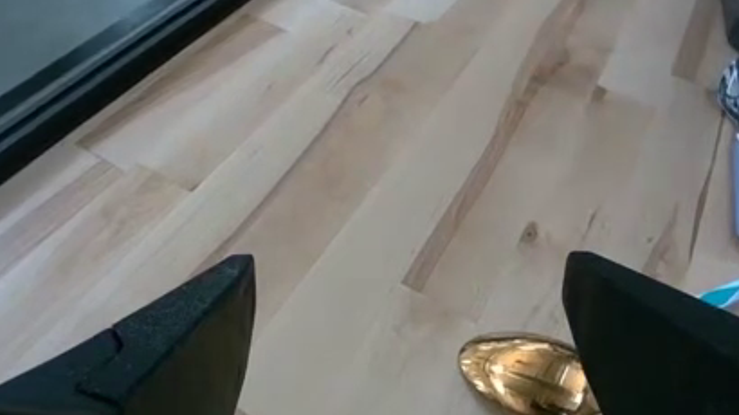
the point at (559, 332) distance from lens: 299 millimetres.
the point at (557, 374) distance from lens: 274 millimetres.
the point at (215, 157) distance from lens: 360 millimetres.
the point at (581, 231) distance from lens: 340 millimetres.
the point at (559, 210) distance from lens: 349 millimetres.
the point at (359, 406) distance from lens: 271 millimetres.
